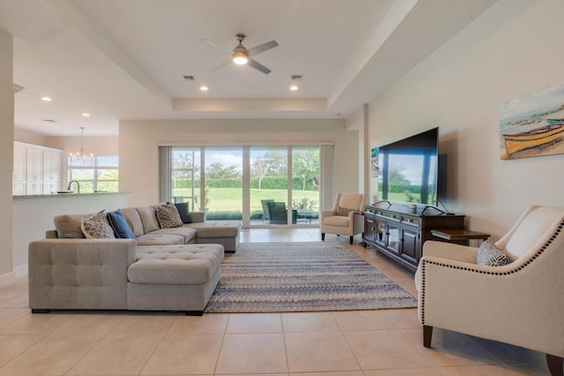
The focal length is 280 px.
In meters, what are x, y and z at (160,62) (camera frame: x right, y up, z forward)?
(-1.87, 1.92, 4.30)

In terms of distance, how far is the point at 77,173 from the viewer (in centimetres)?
920

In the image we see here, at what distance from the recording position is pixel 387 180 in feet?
14.5

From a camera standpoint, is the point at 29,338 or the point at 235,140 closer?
the point at 29,338

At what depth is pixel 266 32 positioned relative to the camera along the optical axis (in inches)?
138

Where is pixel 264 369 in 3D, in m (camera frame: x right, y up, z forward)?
(-0.11, -1.07, 1.69)

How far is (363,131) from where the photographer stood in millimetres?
5786

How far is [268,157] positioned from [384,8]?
456cm

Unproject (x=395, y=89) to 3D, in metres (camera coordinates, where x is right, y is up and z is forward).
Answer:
(1.81, 1.57, 4.56)

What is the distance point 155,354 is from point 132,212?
2449mm

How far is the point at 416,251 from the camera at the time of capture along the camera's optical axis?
316 cm

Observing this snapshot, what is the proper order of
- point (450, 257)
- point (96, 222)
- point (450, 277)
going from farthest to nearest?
1. point (96, 222)
2. point (450, 257)
3. point (450, 277)

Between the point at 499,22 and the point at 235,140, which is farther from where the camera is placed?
the point at 235,140

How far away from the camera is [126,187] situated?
692 centimetres

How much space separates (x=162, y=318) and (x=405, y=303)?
6.94 feet

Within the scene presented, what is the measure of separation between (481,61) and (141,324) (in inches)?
152

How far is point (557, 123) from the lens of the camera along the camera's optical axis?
2.10 m

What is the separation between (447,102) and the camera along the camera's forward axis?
3341mm

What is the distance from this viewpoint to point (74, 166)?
9.16 m

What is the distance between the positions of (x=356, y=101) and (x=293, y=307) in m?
4.37

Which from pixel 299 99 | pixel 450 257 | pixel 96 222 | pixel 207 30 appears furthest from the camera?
pixel 299 99

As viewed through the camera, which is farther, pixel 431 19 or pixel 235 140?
pixel 235 140

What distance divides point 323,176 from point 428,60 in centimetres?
385
